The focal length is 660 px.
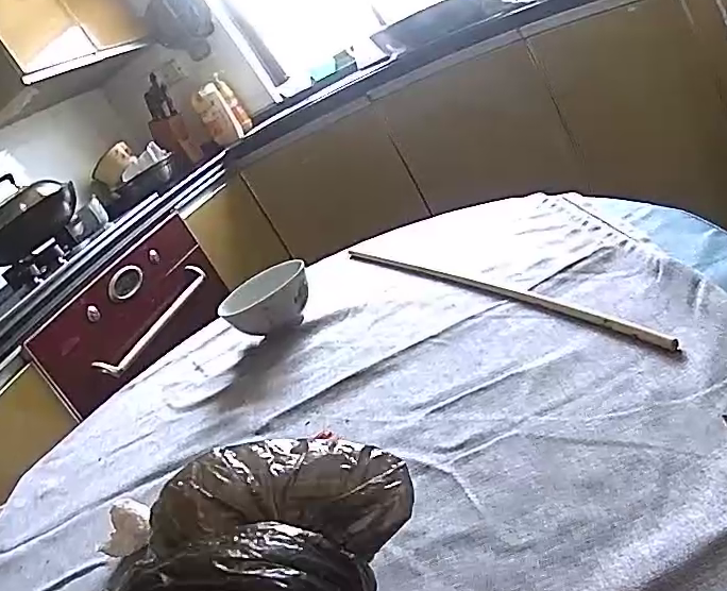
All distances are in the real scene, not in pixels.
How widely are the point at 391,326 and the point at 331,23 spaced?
6.090ft

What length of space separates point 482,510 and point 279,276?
50.2 centimetres

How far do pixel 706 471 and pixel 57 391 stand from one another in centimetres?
96.7

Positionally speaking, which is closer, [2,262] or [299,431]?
[299,431]

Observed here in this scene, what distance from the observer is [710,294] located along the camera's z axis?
0.398 m

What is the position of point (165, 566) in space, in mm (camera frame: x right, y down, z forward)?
(-35, 47, 105)

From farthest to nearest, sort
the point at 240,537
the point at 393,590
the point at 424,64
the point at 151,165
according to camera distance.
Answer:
the point at 151,165 → the point at 424,64 → the point at 393,590 → the point at 240,537

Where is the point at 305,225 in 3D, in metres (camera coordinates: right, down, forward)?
(-0.156, -0.197, 1.835)

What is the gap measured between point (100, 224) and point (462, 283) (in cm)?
149.1

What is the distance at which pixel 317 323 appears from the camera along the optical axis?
2.418 ft

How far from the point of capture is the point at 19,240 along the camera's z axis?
1.355 m

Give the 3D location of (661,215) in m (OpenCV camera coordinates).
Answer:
(0.286, -0.091, 0.583)

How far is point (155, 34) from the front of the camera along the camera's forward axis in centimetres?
217.3

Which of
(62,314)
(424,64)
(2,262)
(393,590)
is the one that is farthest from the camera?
(424,64)

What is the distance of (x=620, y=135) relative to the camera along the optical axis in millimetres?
1519

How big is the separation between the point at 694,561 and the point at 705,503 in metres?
0.038

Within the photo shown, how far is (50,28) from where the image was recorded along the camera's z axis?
1.727 meters

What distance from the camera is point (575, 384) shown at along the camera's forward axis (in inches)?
16.59

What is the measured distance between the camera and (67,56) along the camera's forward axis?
175.5 cm

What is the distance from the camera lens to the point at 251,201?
180.4 cm

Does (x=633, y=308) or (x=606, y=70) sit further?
(x=606, y=70)

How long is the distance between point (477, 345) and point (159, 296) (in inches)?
36.54
